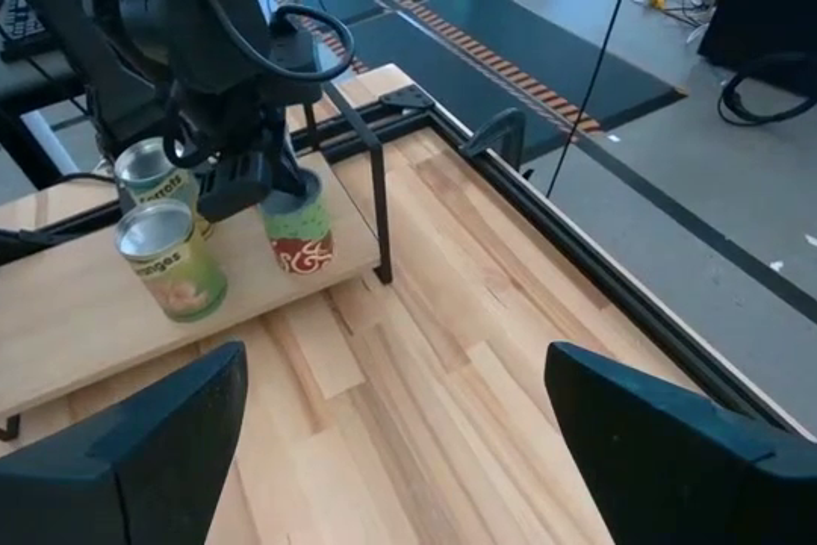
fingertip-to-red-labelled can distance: 34 cm
